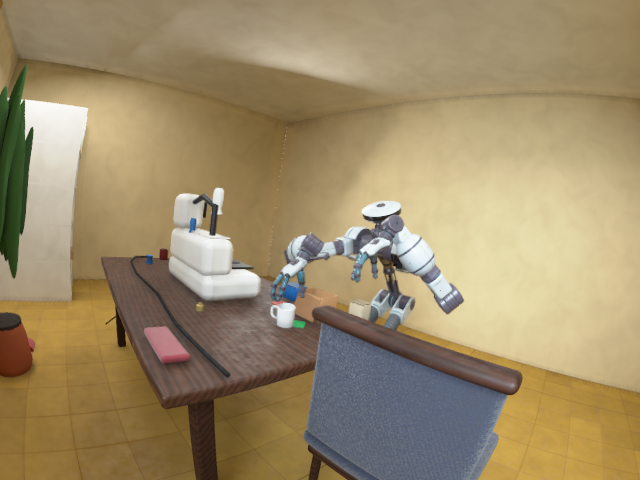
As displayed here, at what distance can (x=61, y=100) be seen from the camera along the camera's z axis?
2744 millimetres

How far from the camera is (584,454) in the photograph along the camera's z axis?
106.4cm

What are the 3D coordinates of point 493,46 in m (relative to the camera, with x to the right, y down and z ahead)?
(1.542, -1.719, 2.011)

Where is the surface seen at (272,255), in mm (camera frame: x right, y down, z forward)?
(-903, 295, 5728)

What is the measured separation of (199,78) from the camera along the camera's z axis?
3.60 meters

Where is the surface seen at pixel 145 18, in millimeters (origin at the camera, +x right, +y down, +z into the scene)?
(-1685, -2138, 2043)

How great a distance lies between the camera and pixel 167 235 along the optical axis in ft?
13.96

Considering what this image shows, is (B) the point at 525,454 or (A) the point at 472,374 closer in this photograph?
(A) the point at 472,374

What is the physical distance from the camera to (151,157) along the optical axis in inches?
152.99

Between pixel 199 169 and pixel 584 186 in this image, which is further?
pixel 199 169

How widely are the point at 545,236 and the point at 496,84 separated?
1.72 metres

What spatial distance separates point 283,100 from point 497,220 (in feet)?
11.41

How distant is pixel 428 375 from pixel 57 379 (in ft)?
7.18

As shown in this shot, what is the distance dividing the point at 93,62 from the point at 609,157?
616.6 cm

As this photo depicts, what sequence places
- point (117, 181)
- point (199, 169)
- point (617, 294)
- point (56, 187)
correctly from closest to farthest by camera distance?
1. point (617, 294)
2. point (56, 187)
3. point (117, 181)
4. point (199, 169)

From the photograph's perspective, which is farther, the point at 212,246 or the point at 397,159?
the point at 397,159

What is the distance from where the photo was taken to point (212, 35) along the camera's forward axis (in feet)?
8.18

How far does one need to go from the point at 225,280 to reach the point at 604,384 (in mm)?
3625

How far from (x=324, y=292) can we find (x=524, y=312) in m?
2.47

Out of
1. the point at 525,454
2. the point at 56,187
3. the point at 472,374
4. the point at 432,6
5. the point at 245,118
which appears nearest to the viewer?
the point at 472,374

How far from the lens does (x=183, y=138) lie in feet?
13.73

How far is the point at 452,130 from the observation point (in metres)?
3.31

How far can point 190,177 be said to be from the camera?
4.38 m
